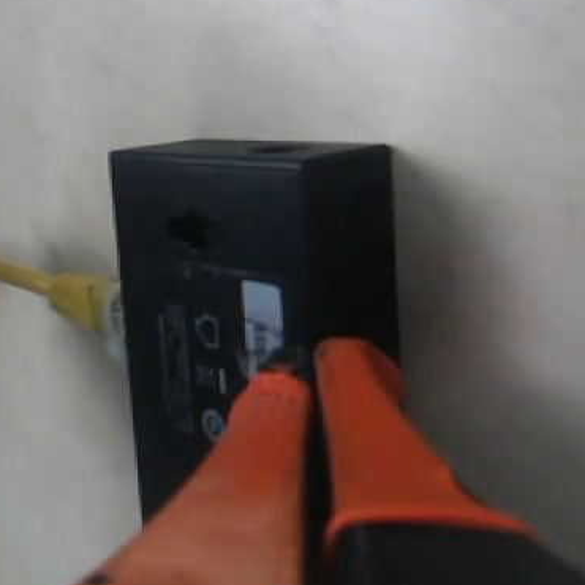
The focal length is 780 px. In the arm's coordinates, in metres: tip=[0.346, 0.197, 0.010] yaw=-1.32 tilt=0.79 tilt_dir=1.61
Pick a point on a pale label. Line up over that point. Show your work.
Pale label: pixel (260, 315)
Where the gripper would land: (403, 378)
Offset right in the image ≈ -0.007 m
Offset up in the image ≈ 0.016 m
Image right, in the arm's axes = (cos(yaw), sin(yaw)) = (cos(-1.32), sin(-1.32)) = (0.248, -0.969)
Image up, in the arm's axes = (-sin(yaw), cos(yaw)) = (0.969, 0.248)
Move = offset right × image right + offset up × image up = -0.007 × (0.248, -0.969) + 0.016 × (0.969, 0.248) = (0.014, 0.011) m
Target = tip + move = (0.346, 0.197) + (0.014, 0.011) = (0.360, 0.208) m
Length of the move = √(0.014² + 0.011²) = 0.018 m
Lined up before moving (within 0.02 m)? 0.018 < 0.02, so yes
